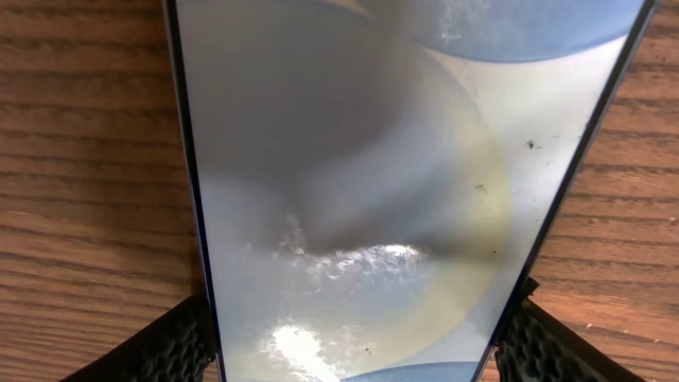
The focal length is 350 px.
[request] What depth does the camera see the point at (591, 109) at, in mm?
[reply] 61 mm from the camera.
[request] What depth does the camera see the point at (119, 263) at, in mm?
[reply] 89 mm from the camera.
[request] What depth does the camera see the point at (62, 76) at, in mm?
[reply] 66 mm from the camera.
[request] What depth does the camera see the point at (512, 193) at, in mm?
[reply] 68 mm from the camera.
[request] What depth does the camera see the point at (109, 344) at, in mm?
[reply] 105 mm from the camera.
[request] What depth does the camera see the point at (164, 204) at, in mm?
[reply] 80 mm from the camera.
